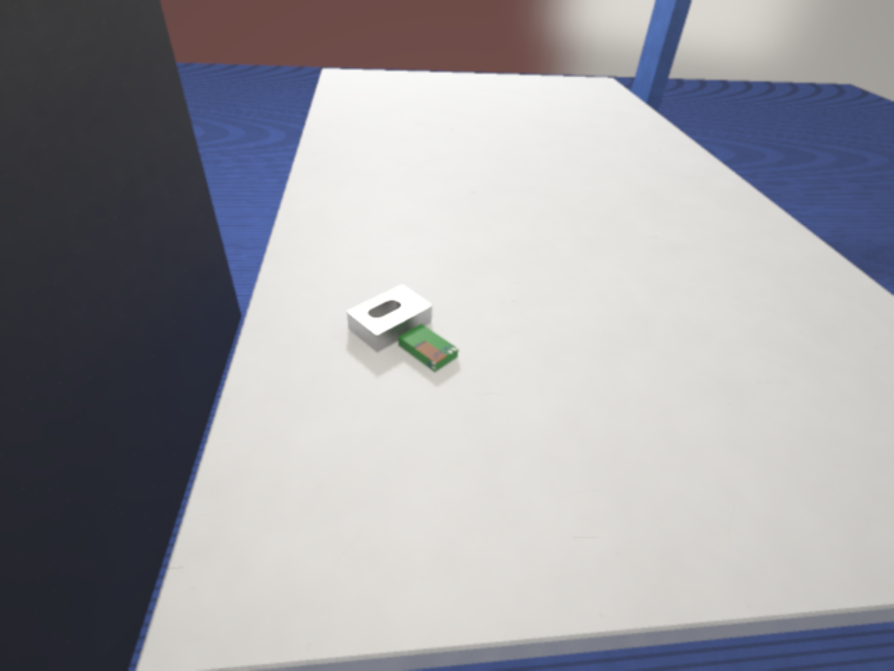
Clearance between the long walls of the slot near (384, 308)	2.1 cm
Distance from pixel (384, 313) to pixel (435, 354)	8.7 cm
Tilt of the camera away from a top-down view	50°
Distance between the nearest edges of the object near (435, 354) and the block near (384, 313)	0.5 cm
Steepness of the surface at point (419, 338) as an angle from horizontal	0°
